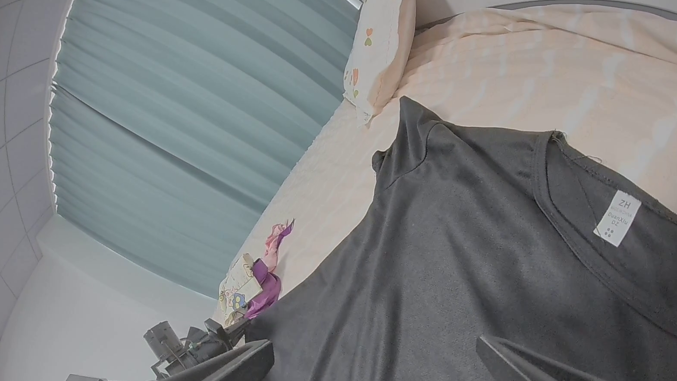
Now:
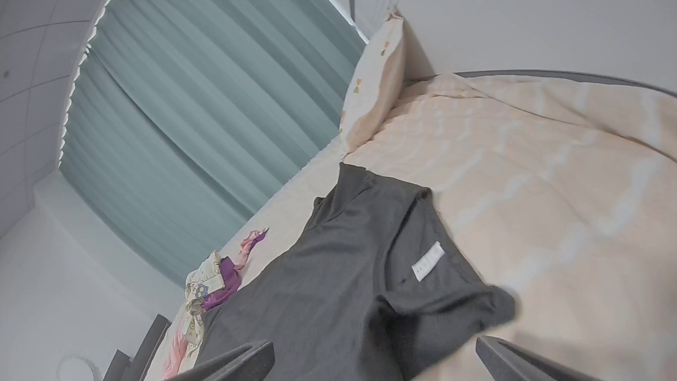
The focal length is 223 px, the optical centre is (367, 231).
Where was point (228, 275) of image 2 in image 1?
[264, 279]
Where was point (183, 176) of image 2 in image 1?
[184, 184]
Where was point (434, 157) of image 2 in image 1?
[519, 98]
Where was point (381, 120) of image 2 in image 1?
[402, 72]
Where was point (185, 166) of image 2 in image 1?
[184, 174]
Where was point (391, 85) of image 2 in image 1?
[408, 31]
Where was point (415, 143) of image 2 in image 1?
[473, 87]
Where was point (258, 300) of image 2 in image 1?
[316, 314]
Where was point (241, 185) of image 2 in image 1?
[246, 180]
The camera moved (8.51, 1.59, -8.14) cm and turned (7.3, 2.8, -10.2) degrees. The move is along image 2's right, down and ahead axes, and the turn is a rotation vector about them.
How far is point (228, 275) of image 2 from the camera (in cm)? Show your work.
Match in image 1: (264, 279)
Lens distortion: too large to triangulate
Estimated depth ≈ 54.6 cm
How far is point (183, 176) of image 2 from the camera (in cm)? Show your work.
Match in image 1: (184, 184)
Lens distortion: too large to triangulate
Estimated depth ≈ 153.1 cm
